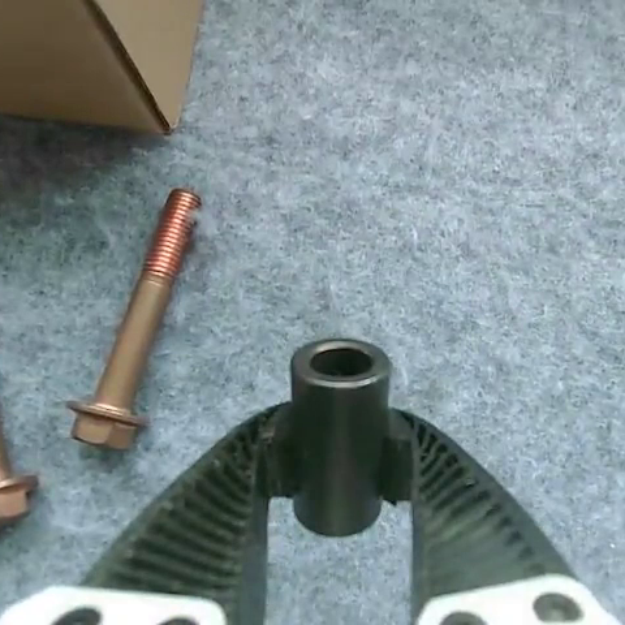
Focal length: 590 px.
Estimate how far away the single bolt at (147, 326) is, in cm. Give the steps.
True size: about 6.2 cm
Edges: (91, 444), (189, 240)
Size in the image = sqrt((189 - 91)^2 + (444 - 240)^2) = 226 px
Depth = focal length * true size / size in the image = 590 * 6.2 / 226 = 16.2 cm
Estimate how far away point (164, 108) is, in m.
0.171
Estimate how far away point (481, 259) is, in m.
0.181
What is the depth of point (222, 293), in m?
0.174
